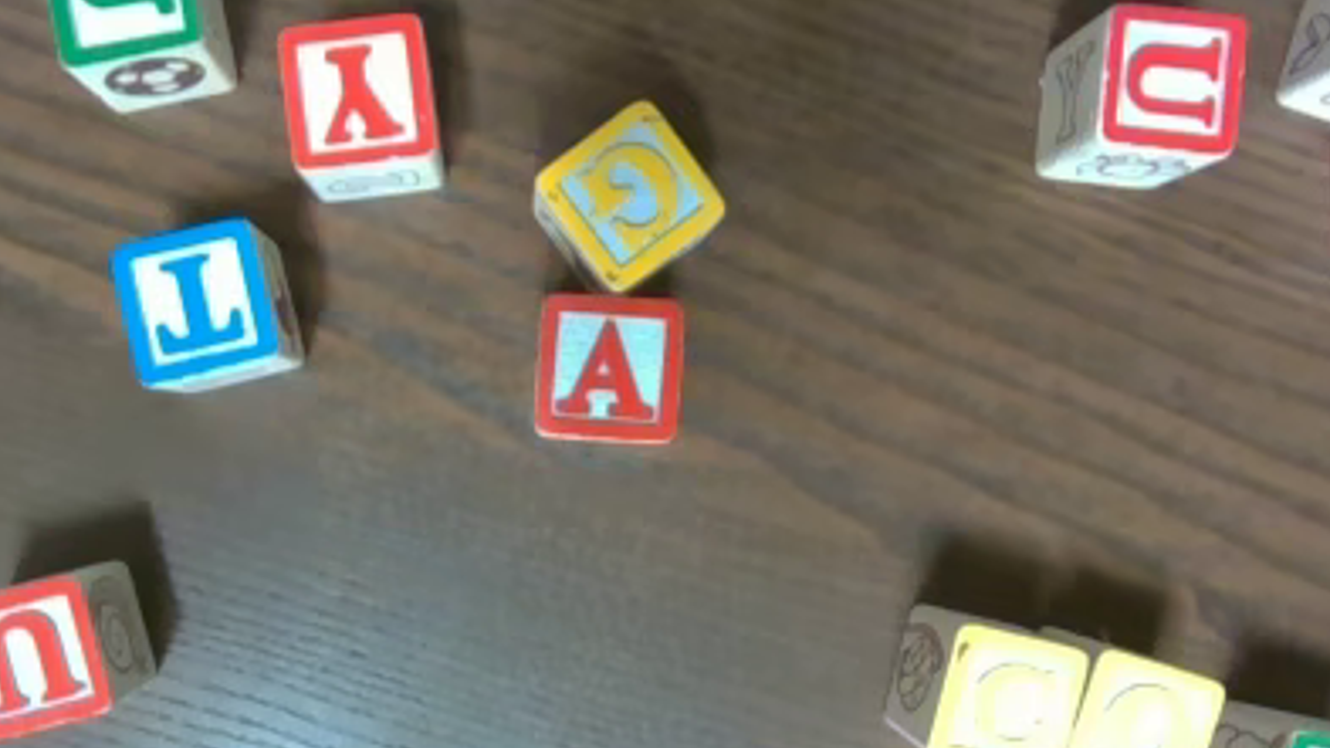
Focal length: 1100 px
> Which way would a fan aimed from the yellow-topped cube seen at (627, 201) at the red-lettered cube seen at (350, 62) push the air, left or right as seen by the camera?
left
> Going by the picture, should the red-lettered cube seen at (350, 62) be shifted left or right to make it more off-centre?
left
